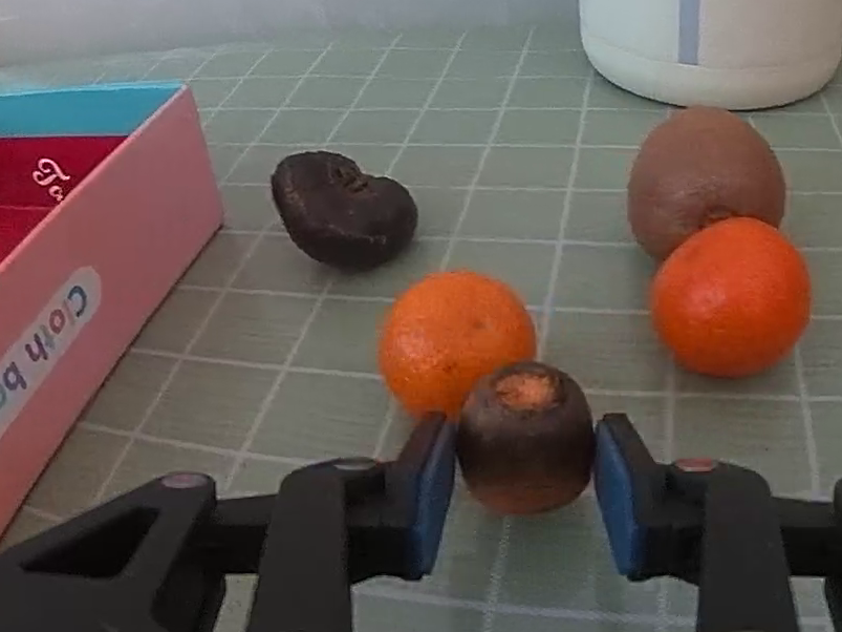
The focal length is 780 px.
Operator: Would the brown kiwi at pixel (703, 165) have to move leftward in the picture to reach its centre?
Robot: yes
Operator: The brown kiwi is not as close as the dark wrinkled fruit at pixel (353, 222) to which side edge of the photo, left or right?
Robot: left
